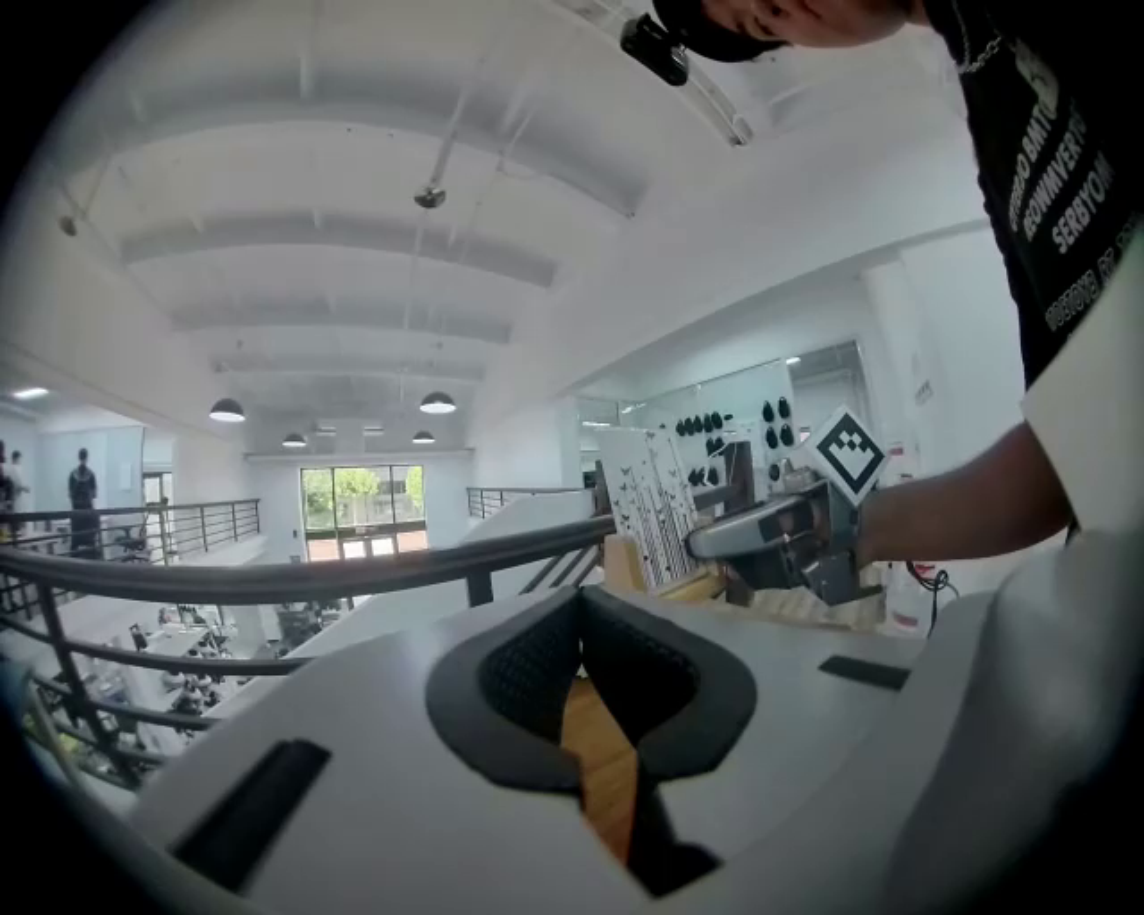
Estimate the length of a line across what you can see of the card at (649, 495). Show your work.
Actual size ≈ 12.9 cm
Opposite edges: (633, 429), (672, 585)
Size in pixels = √((672 − 633)² + (585 − 429)²) = 161 px
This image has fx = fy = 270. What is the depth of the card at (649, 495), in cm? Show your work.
Distance from the camera = focal length × actual size ÷ size in pixels = 270 × 12.9 ÷ 161 = 21.6 cm
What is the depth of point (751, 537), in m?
0.179
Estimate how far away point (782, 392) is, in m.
2.834
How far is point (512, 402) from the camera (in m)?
4.435
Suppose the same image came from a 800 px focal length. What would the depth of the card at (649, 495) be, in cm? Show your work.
Distance from the camera = focal length × actual size ÷ size in pixels = 800 × 12.9 ÷ 161 = 64.1 cm
